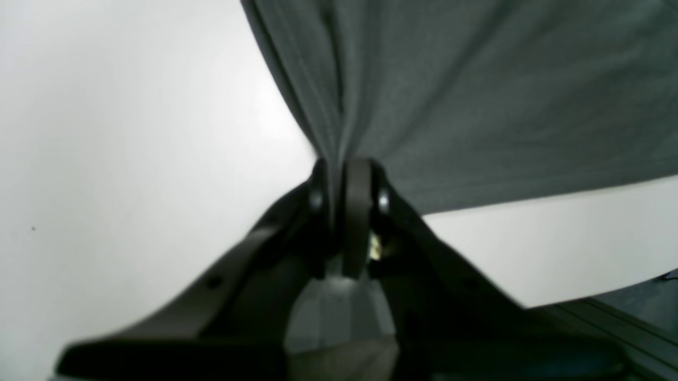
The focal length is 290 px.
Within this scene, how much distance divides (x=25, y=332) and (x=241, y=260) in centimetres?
11.8

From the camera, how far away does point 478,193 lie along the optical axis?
141mm

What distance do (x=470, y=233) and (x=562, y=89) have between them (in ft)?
0.293

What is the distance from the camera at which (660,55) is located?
150 mm

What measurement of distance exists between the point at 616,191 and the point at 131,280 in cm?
23.6

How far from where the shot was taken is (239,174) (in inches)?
4.62

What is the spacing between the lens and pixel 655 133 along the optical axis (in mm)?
152

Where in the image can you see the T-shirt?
[477,94]

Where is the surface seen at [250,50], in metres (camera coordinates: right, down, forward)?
(-0.037, -0.056, 0.112)

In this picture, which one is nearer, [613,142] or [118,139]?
[118,139]

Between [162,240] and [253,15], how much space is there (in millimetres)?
96

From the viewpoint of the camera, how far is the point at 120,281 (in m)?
0.115

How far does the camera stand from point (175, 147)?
112 mm

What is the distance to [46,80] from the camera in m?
0.102

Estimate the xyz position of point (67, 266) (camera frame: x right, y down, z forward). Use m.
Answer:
(-0.109, 0.029, 0.111)

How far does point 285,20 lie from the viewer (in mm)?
116

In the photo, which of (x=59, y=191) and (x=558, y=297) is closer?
(x=59, y=191)

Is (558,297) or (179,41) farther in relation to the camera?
(558,297)
